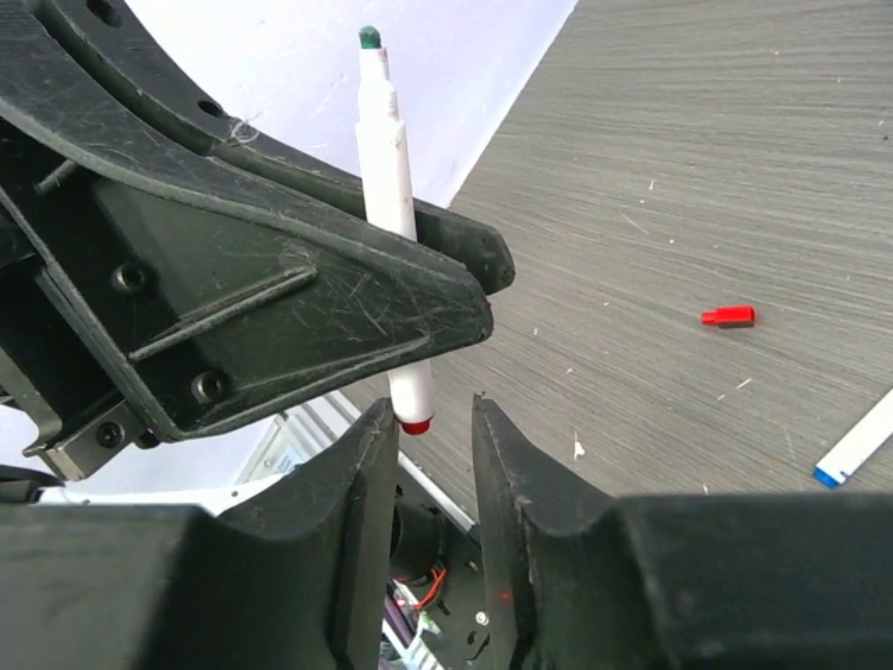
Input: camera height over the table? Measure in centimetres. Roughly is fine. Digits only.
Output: 39
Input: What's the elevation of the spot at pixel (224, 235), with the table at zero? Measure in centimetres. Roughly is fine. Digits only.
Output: 35
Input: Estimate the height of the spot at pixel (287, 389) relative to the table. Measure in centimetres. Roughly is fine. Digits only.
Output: 33
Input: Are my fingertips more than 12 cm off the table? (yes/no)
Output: Yes
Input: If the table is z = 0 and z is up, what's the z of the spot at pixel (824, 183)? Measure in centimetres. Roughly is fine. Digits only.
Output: 0
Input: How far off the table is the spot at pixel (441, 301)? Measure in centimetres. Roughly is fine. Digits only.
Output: 33
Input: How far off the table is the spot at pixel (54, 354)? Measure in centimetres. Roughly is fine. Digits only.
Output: 36
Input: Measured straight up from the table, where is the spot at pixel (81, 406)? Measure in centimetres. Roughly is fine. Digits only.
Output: 36
